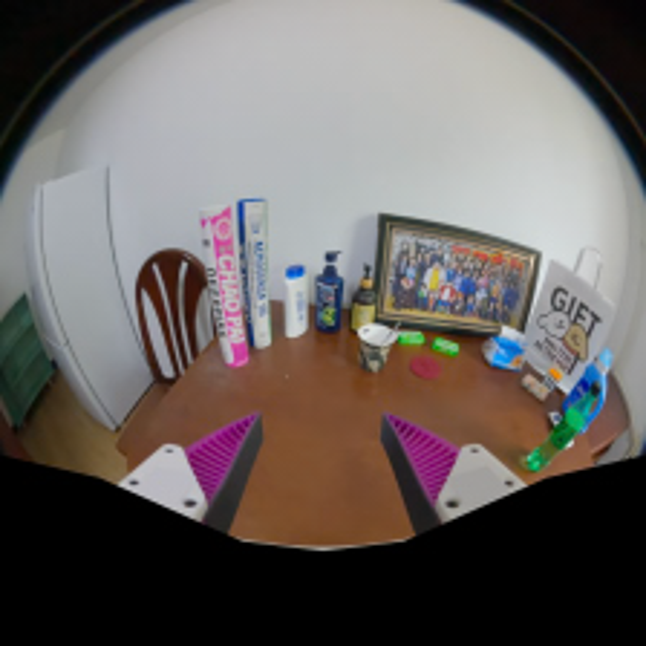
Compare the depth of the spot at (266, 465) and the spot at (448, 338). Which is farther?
The spot at (448, 338).
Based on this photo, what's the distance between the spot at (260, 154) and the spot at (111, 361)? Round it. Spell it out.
One hundred forty centimetres.
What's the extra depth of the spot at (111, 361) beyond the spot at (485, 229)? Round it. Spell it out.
Forty-one centimetres.
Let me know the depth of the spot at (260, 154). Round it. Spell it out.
Sixty-eight centimetres.
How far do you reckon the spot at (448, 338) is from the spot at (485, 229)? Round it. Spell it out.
Forty centimetres.
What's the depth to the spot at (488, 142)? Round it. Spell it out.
Fifty-two centimetres.
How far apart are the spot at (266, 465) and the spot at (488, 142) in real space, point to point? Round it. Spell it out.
One hundred eight centimetres.
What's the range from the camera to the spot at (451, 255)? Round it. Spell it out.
Seventy-one centimetres.
